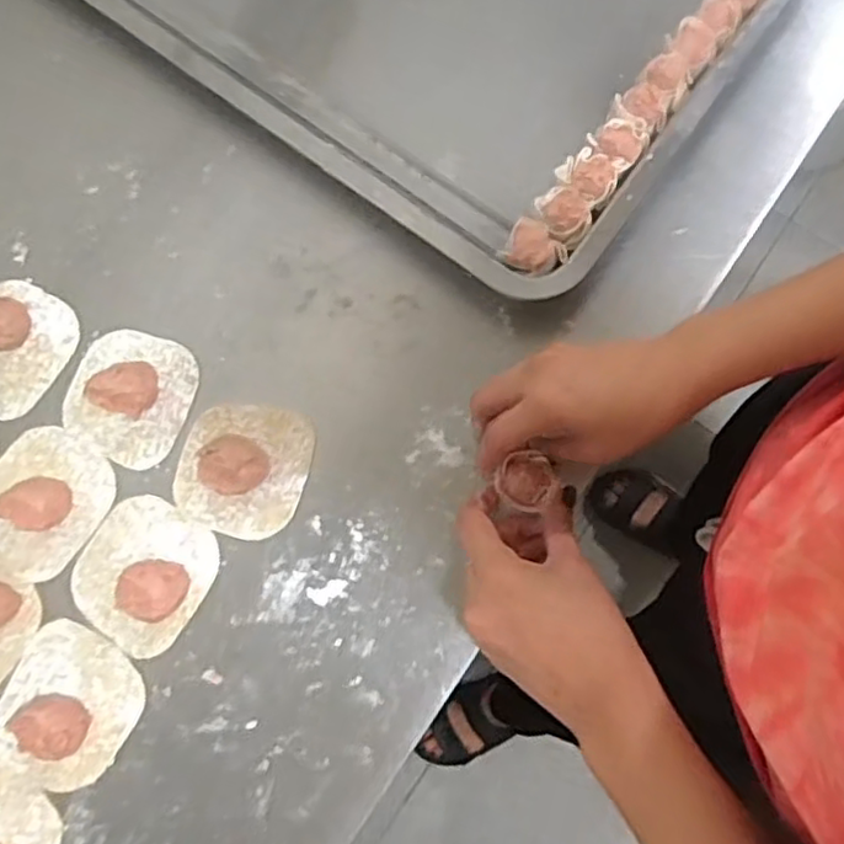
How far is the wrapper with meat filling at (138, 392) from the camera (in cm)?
47.3
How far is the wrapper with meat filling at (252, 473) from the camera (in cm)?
46.1
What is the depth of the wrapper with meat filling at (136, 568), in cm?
44.9
